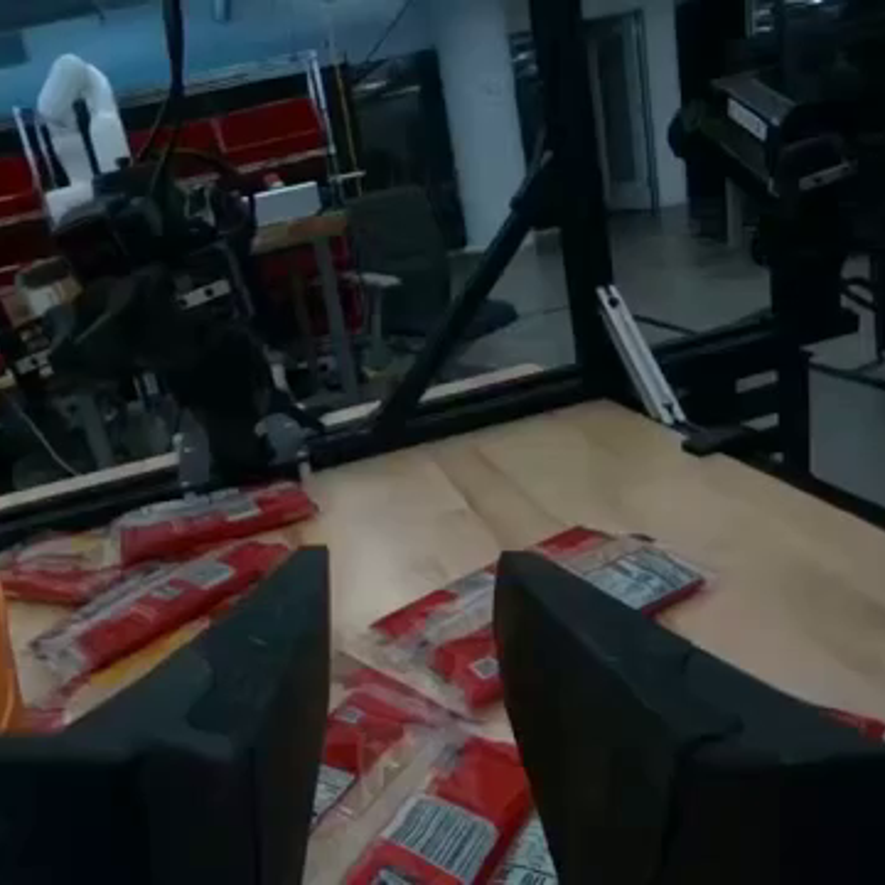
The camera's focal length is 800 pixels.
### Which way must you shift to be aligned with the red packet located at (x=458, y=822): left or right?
right

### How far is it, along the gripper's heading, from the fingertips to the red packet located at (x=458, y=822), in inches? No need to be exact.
6

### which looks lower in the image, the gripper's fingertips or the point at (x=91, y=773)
the point at (x=91, y=773)

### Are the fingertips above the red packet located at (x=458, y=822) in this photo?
yes

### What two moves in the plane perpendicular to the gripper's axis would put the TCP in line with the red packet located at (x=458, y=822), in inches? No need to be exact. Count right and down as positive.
(1, 7)

